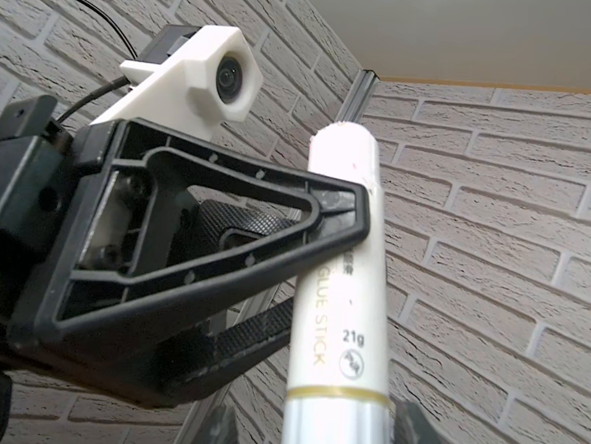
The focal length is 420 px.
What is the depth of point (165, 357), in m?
0.144
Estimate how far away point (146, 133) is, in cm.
13.6
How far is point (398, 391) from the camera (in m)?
0.655
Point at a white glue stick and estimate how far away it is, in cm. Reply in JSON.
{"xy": [336, 428], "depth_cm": 8.9}
